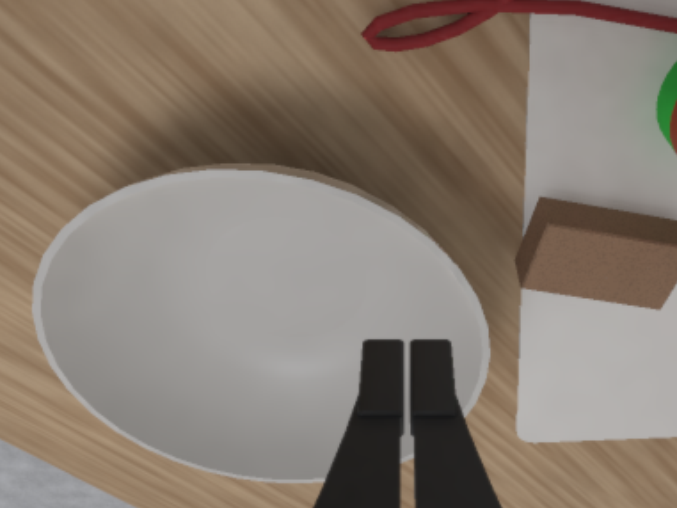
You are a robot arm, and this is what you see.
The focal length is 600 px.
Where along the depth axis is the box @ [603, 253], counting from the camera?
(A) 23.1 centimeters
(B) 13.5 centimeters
(A)

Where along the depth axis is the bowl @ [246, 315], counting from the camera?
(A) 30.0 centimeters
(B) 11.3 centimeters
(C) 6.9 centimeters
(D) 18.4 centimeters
(A)

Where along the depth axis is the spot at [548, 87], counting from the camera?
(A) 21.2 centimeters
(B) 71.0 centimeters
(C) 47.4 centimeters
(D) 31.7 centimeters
(A)

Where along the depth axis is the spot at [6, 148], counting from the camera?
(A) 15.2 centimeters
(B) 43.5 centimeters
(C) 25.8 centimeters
(C)

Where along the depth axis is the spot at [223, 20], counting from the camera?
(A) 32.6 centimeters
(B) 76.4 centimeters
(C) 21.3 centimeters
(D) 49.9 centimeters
(C)

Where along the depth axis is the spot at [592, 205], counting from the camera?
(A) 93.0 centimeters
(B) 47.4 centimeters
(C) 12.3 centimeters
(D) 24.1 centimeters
(D)

